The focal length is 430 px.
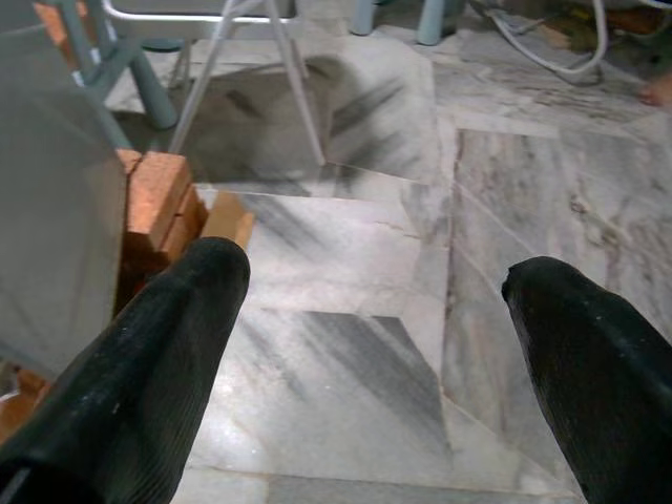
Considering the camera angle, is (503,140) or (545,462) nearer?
(545,462)

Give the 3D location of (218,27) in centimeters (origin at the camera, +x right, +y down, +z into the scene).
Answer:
(-20.8, -39.9, 75.9)

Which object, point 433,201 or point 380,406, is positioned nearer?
point 380,406

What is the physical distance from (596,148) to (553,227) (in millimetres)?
351

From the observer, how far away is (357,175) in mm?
1074

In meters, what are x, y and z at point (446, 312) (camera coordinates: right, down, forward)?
(0.230, 0.129, 0.871)

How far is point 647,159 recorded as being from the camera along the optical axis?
115.2 centimetres

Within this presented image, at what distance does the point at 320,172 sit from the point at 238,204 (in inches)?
9.11

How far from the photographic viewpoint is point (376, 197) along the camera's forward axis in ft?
3.393

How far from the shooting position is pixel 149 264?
0.812 metres

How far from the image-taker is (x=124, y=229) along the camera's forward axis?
74.4 cm

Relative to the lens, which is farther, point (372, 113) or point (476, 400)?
point (372, 113)

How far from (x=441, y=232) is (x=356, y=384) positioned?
40.6 centimetres

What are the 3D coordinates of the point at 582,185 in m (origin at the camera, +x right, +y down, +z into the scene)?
(0.637, -0.166, 1.085)

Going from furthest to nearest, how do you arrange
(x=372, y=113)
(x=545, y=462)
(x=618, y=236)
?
(x=372, y=113) → (x=618, y=236) → (x=545, y=462)

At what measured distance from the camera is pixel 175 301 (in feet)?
0.237

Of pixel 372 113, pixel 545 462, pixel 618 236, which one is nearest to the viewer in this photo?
pixel 545 462

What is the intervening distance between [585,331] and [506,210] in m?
1.033

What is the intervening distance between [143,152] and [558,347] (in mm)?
1152

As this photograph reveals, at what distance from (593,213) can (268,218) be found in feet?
2.587

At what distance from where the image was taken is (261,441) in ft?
2.400

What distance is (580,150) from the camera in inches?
45.69

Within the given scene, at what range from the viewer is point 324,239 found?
37.80 inches
